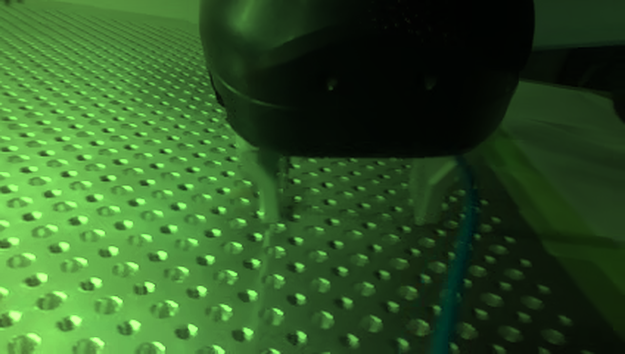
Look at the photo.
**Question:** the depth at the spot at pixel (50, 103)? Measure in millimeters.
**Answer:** roughly 312 mm

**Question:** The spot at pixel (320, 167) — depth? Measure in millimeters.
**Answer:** roughly 291 mm

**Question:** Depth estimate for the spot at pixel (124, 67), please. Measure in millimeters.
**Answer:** roughly 405 mm

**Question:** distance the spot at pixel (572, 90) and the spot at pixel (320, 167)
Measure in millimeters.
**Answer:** roughly 537 mm

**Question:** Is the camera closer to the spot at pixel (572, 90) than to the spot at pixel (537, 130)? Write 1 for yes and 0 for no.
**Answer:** 0

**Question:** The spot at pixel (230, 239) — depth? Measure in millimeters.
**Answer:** roughly 211 mm

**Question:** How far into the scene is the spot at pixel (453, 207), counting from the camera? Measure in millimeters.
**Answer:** roughly 273 mm

